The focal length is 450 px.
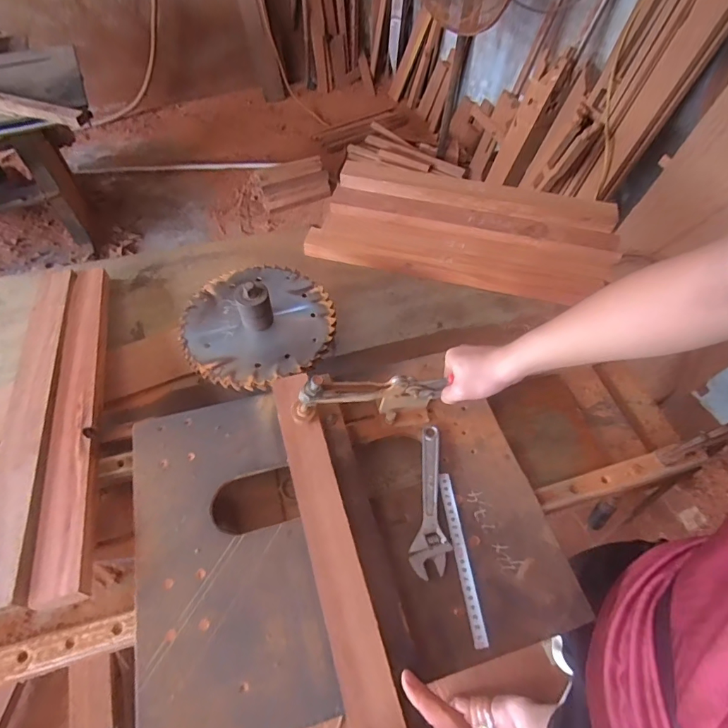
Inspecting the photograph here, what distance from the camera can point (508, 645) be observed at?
0.500 metres

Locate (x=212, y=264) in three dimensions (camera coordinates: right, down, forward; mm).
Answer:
(-305, -201, 903)

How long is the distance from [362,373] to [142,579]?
0.391m

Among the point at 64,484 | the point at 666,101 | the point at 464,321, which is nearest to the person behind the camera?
the point at 64,484

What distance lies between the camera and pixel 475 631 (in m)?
0.505

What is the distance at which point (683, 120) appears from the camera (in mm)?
1443

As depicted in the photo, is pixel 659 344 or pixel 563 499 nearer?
pixel 659 344

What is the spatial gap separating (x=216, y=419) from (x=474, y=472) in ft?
1.222

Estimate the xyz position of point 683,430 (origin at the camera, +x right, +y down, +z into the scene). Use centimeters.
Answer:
(113.5, 23.6, 158.8)

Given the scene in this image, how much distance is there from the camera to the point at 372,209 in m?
0.930

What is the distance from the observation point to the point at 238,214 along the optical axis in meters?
2.287

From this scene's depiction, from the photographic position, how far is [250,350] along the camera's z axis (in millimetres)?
682

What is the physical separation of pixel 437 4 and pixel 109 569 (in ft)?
7.434

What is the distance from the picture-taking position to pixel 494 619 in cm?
51.2

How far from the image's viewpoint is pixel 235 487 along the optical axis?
63.0cm

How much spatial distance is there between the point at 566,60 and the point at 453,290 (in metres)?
1.317

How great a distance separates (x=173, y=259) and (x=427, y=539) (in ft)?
2.349

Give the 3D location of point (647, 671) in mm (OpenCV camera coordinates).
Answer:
(265, 287, 418)

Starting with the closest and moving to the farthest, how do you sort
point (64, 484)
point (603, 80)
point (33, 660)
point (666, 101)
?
point (33, 660)
point (64, 484)
point (666, 101)
point (603, 80)

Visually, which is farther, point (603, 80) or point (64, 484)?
point (603, 80)

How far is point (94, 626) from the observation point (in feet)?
1.710

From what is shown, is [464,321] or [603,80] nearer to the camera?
[464,321]

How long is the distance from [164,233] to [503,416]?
6.628ft
